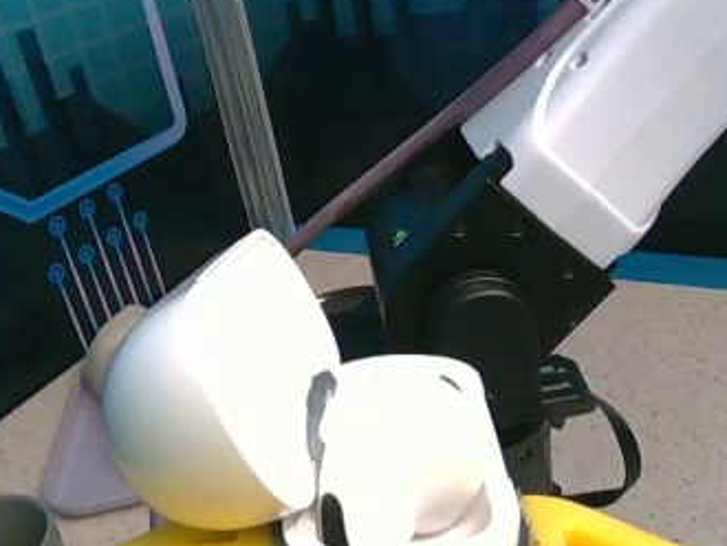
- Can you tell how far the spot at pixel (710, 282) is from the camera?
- About 29 in from the camera.
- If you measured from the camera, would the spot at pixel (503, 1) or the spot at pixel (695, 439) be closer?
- the spot at pixel (695, 439)
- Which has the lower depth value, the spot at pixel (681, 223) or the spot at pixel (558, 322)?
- The spot at pixel (558, 322) is closest.
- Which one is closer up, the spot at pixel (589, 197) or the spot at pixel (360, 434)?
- Going with the spot at pixel (360, 434).
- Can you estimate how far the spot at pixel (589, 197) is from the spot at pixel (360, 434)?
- Estimated: 7 in.
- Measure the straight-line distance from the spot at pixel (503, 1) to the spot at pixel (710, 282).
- Somewhere around 12 in.
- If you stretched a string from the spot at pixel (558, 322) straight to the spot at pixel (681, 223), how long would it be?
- It's about 22 in.
